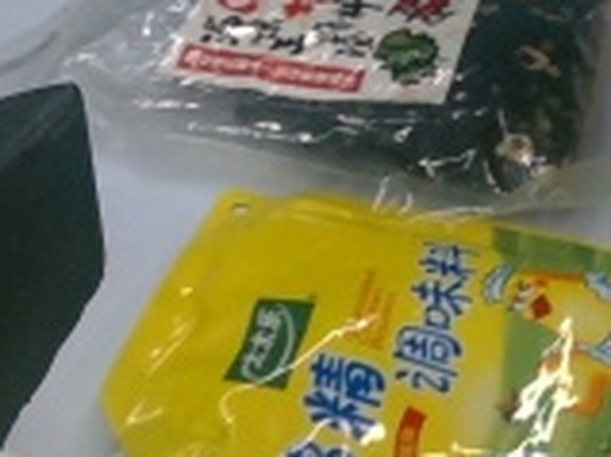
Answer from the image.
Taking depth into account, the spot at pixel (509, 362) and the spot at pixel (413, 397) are 3.0 cm apart.
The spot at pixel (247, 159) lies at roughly 33.5 cm from the camera.
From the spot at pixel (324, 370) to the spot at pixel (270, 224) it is 7.0 cm.
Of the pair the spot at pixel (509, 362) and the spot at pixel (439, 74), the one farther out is the spot at pixel (439, 74).
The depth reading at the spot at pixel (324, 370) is 24.3 cm.
